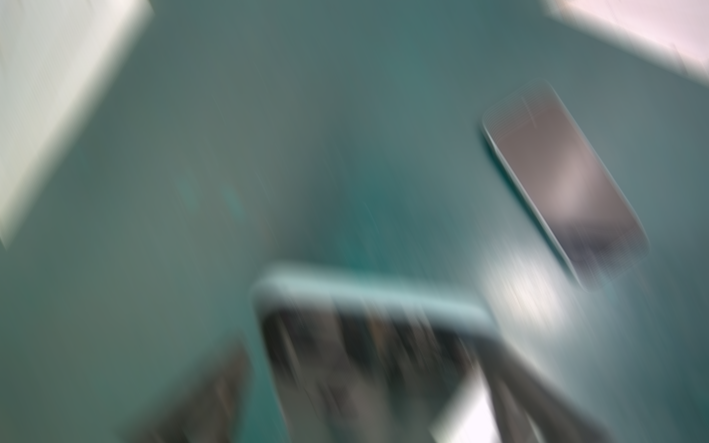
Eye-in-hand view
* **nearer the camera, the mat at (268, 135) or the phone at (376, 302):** the phone
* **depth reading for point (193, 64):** 25.0 centimeters
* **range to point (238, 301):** 22.4 centimeters
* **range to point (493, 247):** 22.2 centimeters
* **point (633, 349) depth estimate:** 21.0 centimeters
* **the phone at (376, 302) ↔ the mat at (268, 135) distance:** 21.9 centimeters
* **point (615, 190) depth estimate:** 22.0 centimeters
